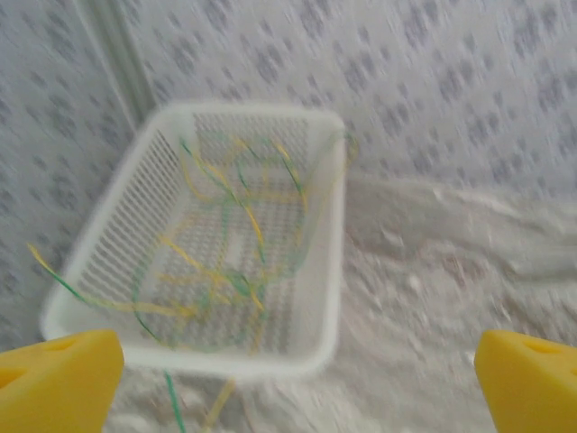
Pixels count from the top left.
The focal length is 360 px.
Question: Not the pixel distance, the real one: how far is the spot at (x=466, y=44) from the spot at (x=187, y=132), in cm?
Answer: 38.2

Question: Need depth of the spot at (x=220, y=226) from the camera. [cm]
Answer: 49.5

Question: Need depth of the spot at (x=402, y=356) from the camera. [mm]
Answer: 390

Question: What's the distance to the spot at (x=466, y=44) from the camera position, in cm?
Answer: 39.1

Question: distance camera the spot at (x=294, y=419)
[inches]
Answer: 14.0

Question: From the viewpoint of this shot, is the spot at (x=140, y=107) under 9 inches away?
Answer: no

